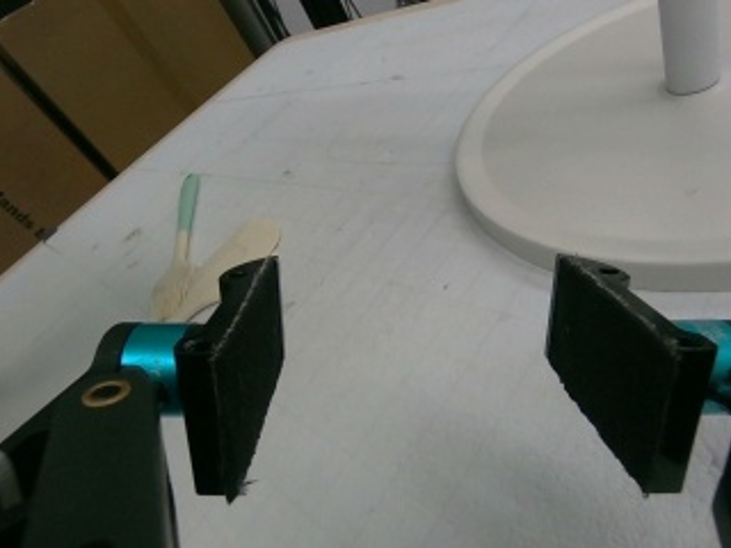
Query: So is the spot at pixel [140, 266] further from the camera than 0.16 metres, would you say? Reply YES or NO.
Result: YES.
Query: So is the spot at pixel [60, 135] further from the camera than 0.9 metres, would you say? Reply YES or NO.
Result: YES.
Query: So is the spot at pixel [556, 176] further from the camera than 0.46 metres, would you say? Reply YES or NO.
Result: NO.
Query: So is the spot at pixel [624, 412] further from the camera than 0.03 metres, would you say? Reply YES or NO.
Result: YES.
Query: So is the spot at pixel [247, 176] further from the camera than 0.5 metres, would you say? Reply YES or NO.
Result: NO.
